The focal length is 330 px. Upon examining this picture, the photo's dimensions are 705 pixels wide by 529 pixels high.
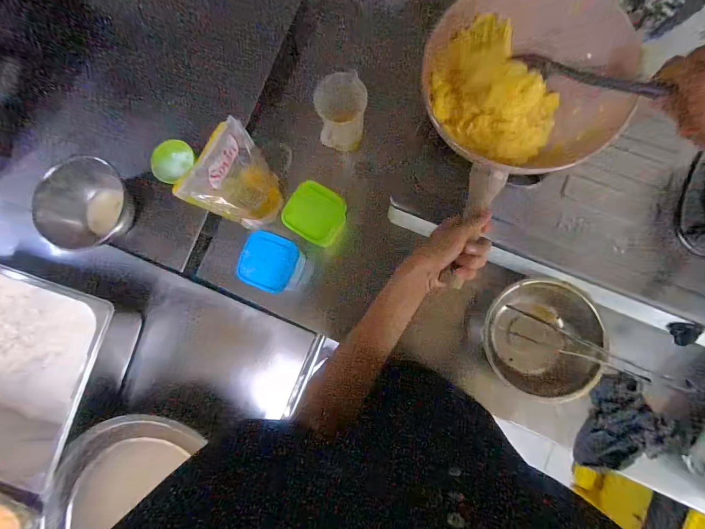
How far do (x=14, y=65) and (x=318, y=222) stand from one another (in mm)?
798

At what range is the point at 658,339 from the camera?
26.18 inches

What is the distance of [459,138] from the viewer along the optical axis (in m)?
0.520

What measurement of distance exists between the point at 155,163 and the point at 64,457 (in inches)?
21.93

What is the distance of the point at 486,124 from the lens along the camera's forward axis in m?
0.520

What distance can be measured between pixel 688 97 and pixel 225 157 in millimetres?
555

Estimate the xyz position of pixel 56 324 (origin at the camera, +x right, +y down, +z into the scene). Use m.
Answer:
(-0.638, 0.129, 0.709)

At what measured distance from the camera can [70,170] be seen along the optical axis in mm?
655

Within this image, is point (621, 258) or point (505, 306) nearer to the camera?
point (621, 258)

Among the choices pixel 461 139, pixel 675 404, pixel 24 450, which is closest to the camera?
pixel 461 139

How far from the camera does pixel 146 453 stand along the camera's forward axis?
0.656 m

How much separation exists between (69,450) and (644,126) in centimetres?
112.3

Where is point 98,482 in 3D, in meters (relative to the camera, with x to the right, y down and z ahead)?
(-0.468, 0.402, 0.607)

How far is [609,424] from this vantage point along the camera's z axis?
594 mm

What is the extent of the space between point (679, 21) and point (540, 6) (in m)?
0.297

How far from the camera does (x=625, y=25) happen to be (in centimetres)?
78.0

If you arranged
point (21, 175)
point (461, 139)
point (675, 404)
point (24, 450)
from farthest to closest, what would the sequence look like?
point (21, 175)
point (24, 450)
point (675, 404)
point (461, 139)

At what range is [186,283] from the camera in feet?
2.586

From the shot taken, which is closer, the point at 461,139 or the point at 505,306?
the point at 461,139

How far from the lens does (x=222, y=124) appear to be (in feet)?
1.497

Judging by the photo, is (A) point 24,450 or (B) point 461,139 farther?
(A) point 24,450

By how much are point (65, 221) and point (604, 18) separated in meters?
1.289

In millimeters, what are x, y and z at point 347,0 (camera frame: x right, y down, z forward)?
(-15, -787, 982)
